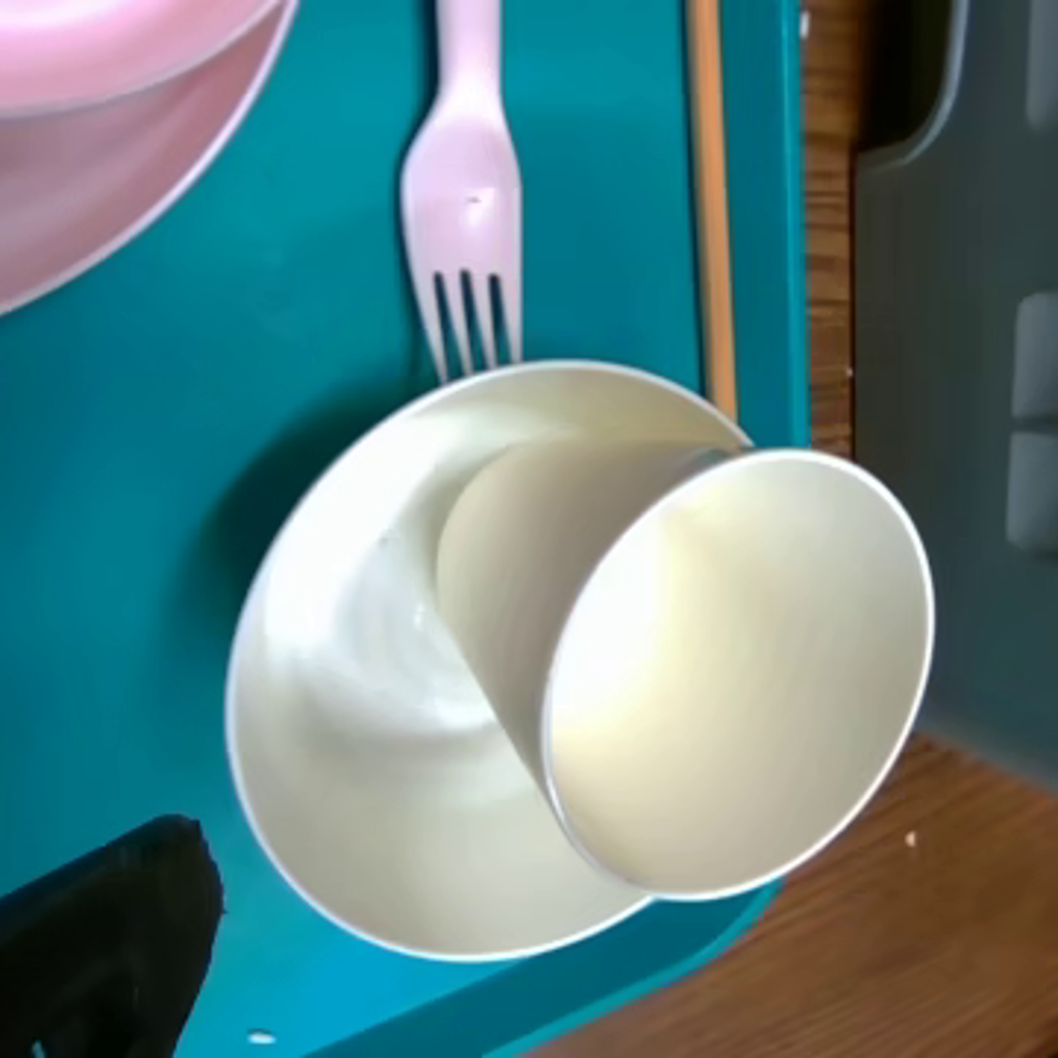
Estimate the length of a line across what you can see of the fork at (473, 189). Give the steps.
Real size ≈ 2.4 cm
Edges: (400, 192), (518, 188)
Apparent size = √((518 - 400)² + (192 - 188)²) = 118 px
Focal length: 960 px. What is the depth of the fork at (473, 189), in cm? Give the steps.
Depth = focal length × real size / apparent size = 960 × 2.4 / 118 = 19.5 cm
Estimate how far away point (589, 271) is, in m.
0.22
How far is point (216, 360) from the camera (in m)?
0.18
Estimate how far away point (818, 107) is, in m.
0.24
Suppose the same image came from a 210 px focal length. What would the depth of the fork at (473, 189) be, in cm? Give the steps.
Depth = focal length × real size / apparent size = 210 × 2.4 / 118 = 4.3 cm
